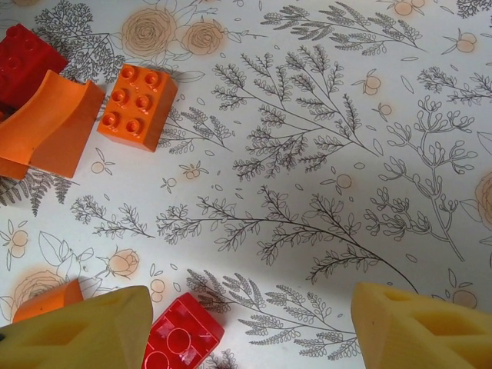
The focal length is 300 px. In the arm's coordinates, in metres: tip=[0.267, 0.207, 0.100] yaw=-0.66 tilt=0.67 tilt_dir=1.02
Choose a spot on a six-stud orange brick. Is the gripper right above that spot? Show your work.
Six-stud orange brick: pixel (137, 106)
Spot straight below the gripper: (263, 277)
Offset right in the picture: about -0.073 m
Offset up in the picture: about 0.102 m
Picture right, in the arm's axes = (cos(yaw), sin(yaw)) = (cos(-0.66), sin(-0.66)) = (0.790, -0.613)
Picture up, in the arm's axes = (-sin(yaw), cos(yaw)) = (0.613, 0.790)
Move = offset right * picture right + offset up * picture up = -0.073 * (0.790, -0.613) + 0.102 * (0.613, 0.790) = (0.005, 0.125) m
Goal = tip + move = (0.267, 0.207) + (0.005, 0.125) = (0.272, 0.332) m
Length of the move = sqrt(0.005^2 + 0.125^2) = 0.125 m
Lined up (within 0.02 m)? 0.125 >= 0.02, so no
